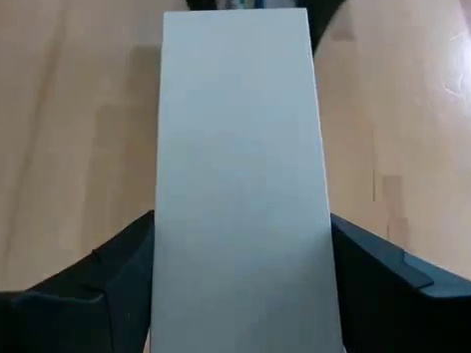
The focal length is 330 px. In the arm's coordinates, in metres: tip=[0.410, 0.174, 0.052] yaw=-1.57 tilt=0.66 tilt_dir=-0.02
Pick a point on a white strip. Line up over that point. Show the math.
White strip: at (242, 174)
Where the gripper would land: (249, 229)
Offset right in the picture ≈ -0.004 m
Offset up in the picture ≈ 0.012 m
Picture right, in the arm's axes = (cos(yaw), sin(yaw)) = (cos(-1.57), sin(-1.57)) = (0.001, -1.000)
Picture up, in the arm's axes = (-sin(yaw), cos(yaw)) = (1.000, 0.001)
Move = offset right × picture right + offset up × picture up = -0.004 × (0.001, -1.000) + 0.012 × (1.000, 0.001) = (0.012, 0.004) m
Goal = tip + move = (0.410, 0.174) + (0.012, 0.004) = (0.422, 0.178) m
Length of the move = √(0.012² + 0.004²) = 0.013 m
Lined up already (within 0.02 m)? 0.013 < 0.02, so yes
